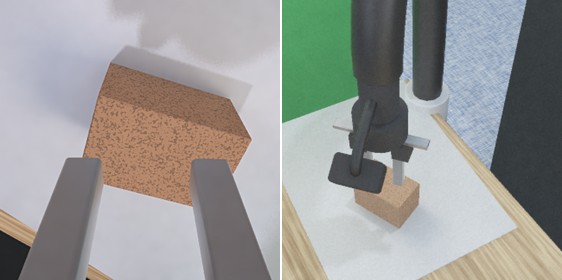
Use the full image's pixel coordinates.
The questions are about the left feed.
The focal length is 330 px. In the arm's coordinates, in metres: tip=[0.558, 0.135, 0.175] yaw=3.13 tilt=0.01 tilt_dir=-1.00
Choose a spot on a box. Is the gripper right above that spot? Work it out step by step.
Box: at (159, 133)
Where the gripper would land: (148, 73)
Error right in the picture: about 0.007 m
Error up in the picture: about -0.015 m
Picture right, in the arm's axes = (cos(yaw), sin(yaw)) = (cos(3.13), sin(3.13)) = (-1.000, 0.012)
Picture up, in the arm's axes = (-sin(yaw), cos(yaw)) = (-0.012, -1.000)
Move = error right * picture right + error up * picture up = 0.007 * (-1.000, 0.012) + (-0.015) * (-0.012, -1.000) = (-0.007, 0.015) m
New position = tip + move = (0.558, 0.135) + (-0.007, 0.015) = (0.551, 0.150) m
Distance to move = sqrt((-0.007)^2 + 0.015^2) = 0.017 m
Lined up (within 0.02 m)? 0.017 < 0.02, so yes
